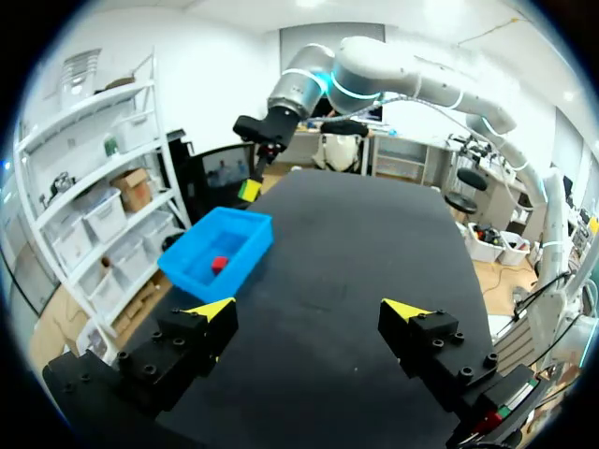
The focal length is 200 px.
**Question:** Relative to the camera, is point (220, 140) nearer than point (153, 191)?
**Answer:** No.

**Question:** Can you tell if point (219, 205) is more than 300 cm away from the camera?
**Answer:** No.

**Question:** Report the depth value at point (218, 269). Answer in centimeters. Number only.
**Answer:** 36.6

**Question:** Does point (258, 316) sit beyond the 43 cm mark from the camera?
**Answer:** No.

